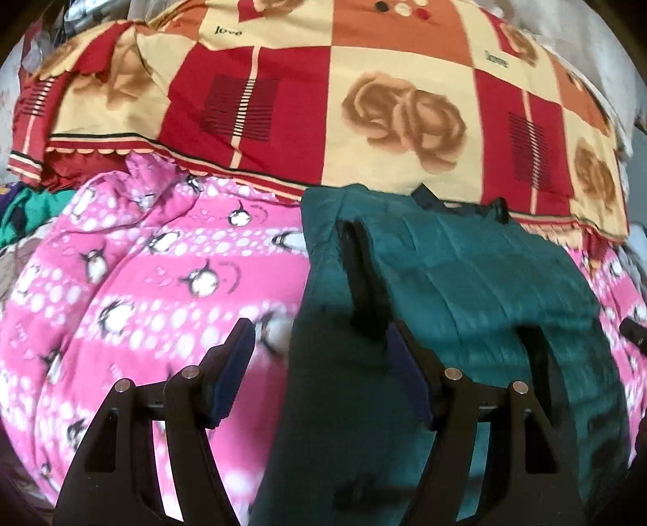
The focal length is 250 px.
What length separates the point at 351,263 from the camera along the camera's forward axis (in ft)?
0.66

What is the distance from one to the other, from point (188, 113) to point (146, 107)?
0.235 ft

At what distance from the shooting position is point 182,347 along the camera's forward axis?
0.597ft

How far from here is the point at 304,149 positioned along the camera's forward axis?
350 millimetres

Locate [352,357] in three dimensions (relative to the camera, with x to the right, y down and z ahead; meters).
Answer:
(0.021, 0.062, 0.159)

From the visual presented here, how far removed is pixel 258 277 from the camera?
0.25 metres

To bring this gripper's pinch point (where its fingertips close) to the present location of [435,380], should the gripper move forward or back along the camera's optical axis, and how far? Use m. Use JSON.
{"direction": "back", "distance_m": 0.059}

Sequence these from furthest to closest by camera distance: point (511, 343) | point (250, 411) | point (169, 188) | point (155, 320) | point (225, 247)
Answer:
point (169, 188), point (225, 247), point (155, 320), point (511, 343), point (250, 411)

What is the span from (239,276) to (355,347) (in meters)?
0.14

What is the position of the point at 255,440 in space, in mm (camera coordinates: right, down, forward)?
(-42, 112, 128)

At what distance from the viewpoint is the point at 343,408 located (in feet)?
0.44

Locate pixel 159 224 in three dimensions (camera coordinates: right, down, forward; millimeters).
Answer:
(-240, -61, 314)

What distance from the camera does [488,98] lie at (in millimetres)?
300

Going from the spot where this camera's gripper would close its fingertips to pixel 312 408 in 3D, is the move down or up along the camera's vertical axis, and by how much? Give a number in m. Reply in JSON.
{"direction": "down", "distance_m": 0.052}

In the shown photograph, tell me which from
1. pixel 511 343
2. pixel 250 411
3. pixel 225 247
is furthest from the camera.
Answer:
pixel 225 247

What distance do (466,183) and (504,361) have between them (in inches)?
11.86

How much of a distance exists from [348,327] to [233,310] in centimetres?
10.7

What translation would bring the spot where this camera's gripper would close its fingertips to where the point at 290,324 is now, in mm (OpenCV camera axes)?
(-25, 14, 71)

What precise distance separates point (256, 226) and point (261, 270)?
0.10 meters

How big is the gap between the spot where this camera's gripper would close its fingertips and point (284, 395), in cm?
6.2

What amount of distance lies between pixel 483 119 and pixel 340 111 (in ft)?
0.84

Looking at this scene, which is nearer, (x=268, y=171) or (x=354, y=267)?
(x=354, y=267)

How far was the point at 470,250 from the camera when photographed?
20.7cm

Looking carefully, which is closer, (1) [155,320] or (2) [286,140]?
(1) [155,320]

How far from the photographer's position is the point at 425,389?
0.228 ft

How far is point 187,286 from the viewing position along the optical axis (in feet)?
0.79

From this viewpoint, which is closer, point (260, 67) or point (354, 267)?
point (354, 267)
